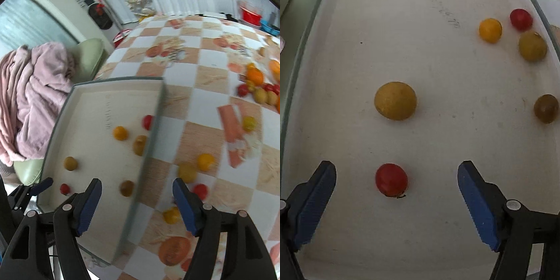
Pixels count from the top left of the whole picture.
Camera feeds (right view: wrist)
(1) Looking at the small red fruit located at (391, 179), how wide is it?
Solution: Approx. 2.0 cm
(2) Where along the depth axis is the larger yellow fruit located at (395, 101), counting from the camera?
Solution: Approx. 12.6 cm
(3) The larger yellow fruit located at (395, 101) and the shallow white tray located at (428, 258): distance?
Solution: Approx. 10.9 cm
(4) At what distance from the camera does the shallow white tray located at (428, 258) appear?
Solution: Approx. 11.1 cm
